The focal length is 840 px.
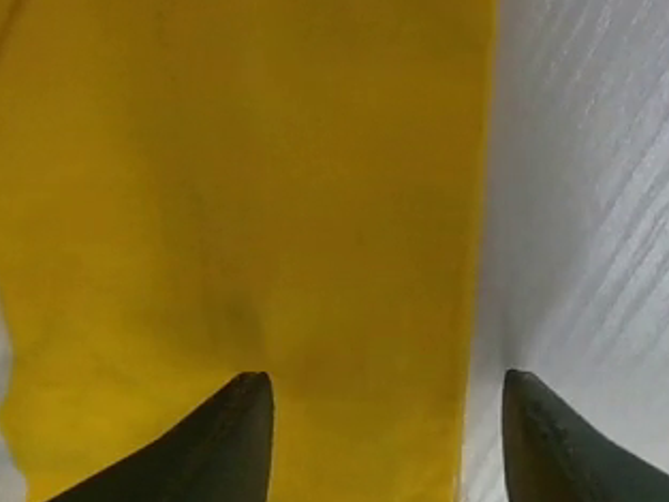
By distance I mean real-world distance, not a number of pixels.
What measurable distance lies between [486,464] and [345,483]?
1.14 inches

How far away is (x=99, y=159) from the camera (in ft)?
0.444

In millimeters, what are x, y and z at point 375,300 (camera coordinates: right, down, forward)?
(7, 8, 142)

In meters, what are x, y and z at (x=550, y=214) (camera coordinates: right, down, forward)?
(0.034, -0.006, 0.128)

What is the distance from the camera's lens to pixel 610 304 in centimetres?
13.5

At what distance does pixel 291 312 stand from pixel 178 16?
0.053 metres

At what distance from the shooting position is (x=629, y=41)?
113mm

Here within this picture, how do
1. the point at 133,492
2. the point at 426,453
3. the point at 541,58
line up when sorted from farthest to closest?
the point at 426,453 > the point at 541,58 > the point at 133,492

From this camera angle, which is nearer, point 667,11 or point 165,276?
point 667,11

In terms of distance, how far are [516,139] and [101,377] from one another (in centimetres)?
9.1

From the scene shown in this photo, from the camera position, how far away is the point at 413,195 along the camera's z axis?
13.0 centimetres

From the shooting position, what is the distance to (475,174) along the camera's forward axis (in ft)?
0.416

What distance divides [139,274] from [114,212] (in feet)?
0.041

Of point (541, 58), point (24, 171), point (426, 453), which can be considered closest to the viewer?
point (541, 58)

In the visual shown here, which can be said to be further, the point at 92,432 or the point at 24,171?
the point at 92,432

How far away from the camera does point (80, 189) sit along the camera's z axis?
0.457ft

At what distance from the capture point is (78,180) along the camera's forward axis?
0.138m

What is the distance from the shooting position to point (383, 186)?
0.428 ft

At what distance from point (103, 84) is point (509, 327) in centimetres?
7.6

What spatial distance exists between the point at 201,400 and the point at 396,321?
0.044 metres

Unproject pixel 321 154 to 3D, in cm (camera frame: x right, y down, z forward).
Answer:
(-0.2, -1.5, 12.9)

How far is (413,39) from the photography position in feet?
0.385
